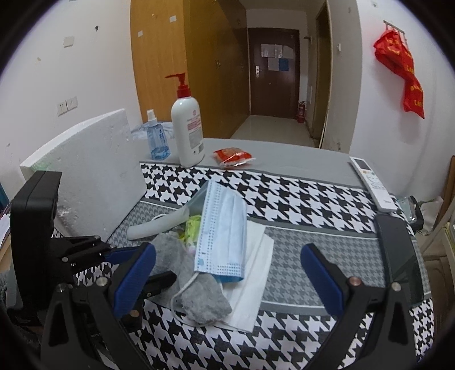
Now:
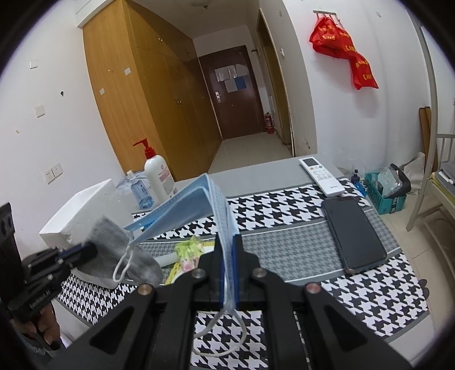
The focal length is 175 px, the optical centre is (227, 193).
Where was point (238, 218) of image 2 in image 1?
[279, 203]
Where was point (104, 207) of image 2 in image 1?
[104, 144]
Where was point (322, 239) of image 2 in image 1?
[372, 260]
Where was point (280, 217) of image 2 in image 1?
[330, 217]
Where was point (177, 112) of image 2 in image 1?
[214, 73]
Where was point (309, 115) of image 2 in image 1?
[351, 118]
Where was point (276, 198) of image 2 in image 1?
[325, 192]
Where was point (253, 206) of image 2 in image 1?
[298, 194]
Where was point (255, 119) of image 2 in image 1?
[288, 104]
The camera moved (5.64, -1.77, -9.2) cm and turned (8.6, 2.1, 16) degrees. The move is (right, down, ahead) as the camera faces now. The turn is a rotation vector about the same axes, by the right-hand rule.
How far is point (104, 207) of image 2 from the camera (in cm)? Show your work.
Match in image 1: (104, 144)
Lens distortion: too large to triangulate
Depth by eye: about 28.2 cm
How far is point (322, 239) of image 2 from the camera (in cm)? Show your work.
Match in image 1: (372, 260)
Lens distortion: too large to triangulate
Depth by eye: about 25.2 cm
